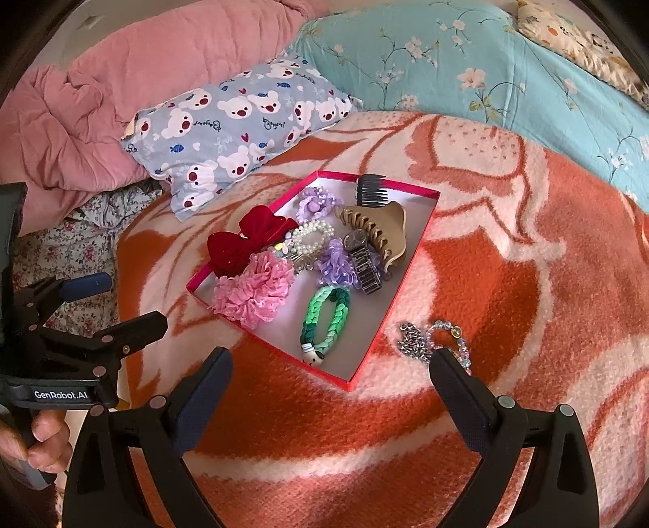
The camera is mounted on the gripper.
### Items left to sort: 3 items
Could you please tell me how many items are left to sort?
There are 3 items left to sort.

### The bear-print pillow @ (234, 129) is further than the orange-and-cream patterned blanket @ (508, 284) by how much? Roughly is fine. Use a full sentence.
In this image, the bear-print pillow @ (234, 129) is behind the orange-and-cream patterned blanket @ (508, 284) by roughly 176 millimetres.

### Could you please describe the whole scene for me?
A shallow box with a red rim sits on an orange and cream blanket, holding hair accessories and bracelets, with a beaded bracelet lying beside it. Behind it are a pillow printed with bears, a pink blanket and light blue floral fabric. Black gripper jaws reach in from the bottom of the view, and part of a hand shows at the left.

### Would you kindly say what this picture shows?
It shows a box of hair accessories and bracelets on a patterned blanket, with black gripper jaws in the foreground.

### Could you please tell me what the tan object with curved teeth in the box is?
A hair claw clip.

